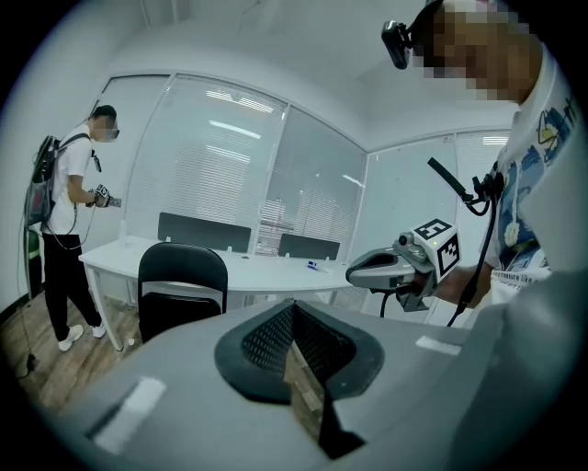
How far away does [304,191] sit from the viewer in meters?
1.399

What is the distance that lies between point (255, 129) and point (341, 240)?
1566 mm

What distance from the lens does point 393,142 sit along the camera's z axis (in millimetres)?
1268

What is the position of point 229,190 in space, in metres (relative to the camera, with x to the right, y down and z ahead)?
(-0.546, -0.372, 1.108)

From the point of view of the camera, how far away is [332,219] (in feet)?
5.239

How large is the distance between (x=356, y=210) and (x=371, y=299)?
3.695 feet

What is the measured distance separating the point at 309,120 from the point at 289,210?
3.465 feet

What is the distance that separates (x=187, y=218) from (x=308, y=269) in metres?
1.118

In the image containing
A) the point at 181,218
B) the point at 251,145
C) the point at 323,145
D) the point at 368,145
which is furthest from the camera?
the point at 368,145

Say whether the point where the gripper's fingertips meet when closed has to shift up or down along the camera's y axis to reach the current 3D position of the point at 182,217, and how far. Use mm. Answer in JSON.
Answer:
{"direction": "up", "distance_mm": 187}

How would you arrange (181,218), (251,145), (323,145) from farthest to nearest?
1. (323,145)
2. (251,145)
3. (181,218)

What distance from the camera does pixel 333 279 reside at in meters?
1.097

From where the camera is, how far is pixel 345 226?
170.7 centimetres

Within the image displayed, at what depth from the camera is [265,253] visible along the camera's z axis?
1.320 m

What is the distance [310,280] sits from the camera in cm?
99.8

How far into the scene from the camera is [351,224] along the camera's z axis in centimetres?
174.5

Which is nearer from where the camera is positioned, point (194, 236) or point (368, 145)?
point (194, 236)

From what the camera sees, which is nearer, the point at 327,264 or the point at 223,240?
the point at 223,240

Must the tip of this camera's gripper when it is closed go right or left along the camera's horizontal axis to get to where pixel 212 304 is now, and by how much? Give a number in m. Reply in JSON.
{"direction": "left", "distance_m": 0.391}

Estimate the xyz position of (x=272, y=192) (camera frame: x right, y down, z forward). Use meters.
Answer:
(-0.188, -0.389, 1.267)

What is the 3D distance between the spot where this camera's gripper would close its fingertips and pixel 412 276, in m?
0.206

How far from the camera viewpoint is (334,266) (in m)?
1.477

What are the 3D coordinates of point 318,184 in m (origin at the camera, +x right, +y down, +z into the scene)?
(0.284, -0.541, 1.450)

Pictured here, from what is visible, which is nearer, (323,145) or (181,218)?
(181,218)

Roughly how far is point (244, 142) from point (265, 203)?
60.7 centimetres

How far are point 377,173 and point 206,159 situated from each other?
1.886m

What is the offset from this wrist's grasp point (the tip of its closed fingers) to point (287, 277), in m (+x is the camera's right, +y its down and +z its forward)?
(-0.045, 0.256, 0.847)
